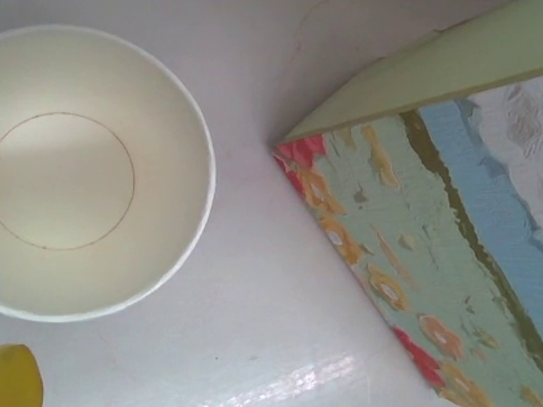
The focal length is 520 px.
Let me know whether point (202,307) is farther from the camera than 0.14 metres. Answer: Yes.
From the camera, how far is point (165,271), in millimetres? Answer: I'd say 166 millimetres.
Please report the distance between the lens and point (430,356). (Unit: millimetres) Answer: Looks like 314 millimetres.
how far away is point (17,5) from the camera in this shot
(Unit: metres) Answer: Somewhere near 0.251 metres.
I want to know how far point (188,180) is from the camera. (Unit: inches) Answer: Estimated at 7.4 inches.
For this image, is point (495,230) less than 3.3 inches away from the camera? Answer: No.
